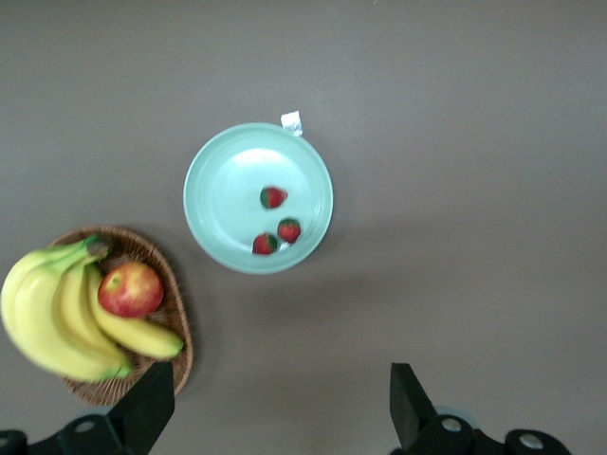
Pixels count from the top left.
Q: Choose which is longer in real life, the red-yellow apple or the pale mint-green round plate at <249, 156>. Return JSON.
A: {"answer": "pale mint-green round plate"}
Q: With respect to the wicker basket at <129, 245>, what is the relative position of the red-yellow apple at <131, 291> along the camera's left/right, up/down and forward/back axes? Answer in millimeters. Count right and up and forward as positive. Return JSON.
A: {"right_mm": 26, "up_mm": -55, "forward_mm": -48}
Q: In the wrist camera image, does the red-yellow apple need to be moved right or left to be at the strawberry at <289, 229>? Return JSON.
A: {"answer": "right"}
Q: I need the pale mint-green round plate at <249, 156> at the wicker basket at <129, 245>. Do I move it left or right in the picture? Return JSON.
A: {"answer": "left"}
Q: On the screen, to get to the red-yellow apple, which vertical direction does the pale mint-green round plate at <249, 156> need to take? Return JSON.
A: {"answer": "down"}
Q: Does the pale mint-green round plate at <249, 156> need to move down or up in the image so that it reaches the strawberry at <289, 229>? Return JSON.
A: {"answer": "down"}
